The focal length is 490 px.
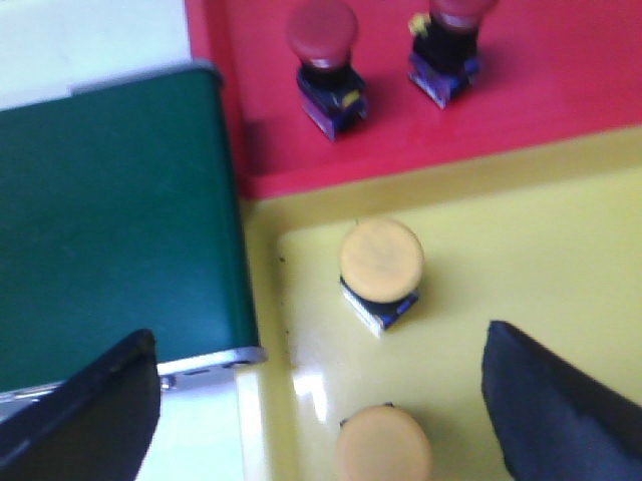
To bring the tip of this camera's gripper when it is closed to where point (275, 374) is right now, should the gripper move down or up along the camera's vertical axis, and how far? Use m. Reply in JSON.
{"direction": "down", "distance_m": 0.046}

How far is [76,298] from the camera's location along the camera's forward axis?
0.767 feet

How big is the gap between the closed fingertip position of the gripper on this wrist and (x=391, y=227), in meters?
0.11

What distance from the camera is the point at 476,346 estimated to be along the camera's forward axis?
10.83 inches

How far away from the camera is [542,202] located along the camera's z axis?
297 mm

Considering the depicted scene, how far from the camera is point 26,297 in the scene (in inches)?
9.28

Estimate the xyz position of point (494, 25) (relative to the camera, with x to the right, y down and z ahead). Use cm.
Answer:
(12.2, -14.1, 34.6)

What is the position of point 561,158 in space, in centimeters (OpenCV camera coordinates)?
(14.0, -4.1, 28.7)

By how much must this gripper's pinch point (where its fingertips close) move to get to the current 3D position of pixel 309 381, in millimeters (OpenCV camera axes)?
(-8, 54, 162)

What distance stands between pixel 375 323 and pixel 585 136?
0.16 metres

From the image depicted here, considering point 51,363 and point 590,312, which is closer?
point 51,363

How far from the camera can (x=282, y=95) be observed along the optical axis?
0.34 meters

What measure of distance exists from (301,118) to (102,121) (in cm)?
12.5

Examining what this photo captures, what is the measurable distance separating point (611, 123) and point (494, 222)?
8.2 centimetres

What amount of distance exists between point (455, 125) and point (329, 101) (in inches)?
3.49

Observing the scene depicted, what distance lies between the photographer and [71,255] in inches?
9.49

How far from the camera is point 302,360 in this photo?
0.28 m

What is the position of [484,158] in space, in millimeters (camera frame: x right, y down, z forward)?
(94, -40, 280)

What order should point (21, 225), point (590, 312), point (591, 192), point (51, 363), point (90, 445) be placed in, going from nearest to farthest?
point (90, 445) → point (51, 363) → point (21, 225) → point (590, 312) → point (591, 192)

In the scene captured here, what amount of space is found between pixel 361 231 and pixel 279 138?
5.13 inches

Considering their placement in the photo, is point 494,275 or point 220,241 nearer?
point 220,241

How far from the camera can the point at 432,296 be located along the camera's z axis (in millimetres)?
286

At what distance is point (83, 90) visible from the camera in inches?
10.65

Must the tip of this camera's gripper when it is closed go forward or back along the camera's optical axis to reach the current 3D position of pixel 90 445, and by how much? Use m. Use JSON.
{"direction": "back", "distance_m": 0.033}

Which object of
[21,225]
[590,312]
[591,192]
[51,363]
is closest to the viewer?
[51,363]

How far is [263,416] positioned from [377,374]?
0.07 meters

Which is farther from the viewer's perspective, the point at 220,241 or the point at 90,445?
the point at 220,241
